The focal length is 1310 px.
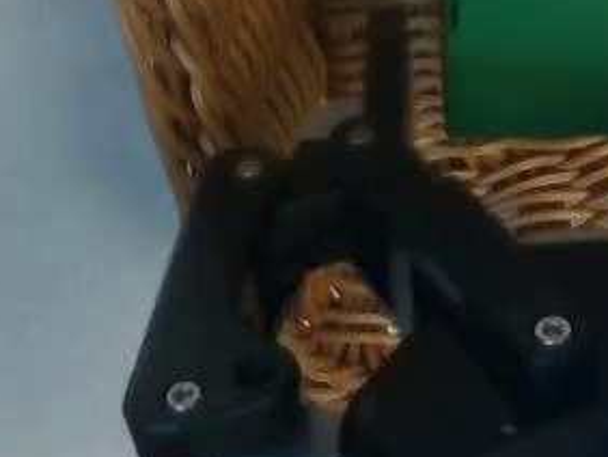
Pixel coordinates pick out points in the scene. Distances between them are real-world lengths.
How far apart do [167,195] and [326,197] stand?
170mm

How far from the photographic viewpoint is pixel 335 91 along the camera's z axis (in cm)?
30.5

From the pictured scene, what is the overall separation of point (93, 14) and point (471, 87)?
0.354ft

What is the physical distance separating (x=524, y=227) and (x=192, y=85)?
10.3cm

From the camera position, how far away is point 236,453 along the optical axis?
0.151m

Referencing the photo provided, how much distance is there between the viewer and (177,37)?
0.242 m

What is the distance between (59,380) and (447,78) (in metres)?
0.185

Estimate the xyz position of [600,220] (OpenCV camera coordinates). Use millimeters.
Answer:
(71, -2, 310)

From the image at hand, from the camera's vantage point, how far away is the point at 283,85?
0.925 feet

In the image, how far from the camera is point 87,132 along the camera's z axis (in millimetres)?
334

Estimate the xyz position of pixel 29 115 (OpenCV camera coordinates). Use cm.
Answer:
(-6.8, -2.8, 33.0)

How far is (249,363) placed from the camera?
0.156 metres

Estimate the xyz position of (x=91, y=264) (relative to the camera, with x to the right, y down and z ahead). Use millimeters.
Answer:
(-57, 10, 359)

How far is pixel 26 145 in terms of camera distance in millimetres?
336

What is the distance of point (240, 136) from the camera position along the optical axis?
0.859ft

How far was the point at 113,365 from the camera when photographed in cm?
38.3

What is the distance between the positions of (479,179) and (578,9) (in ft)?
0.295
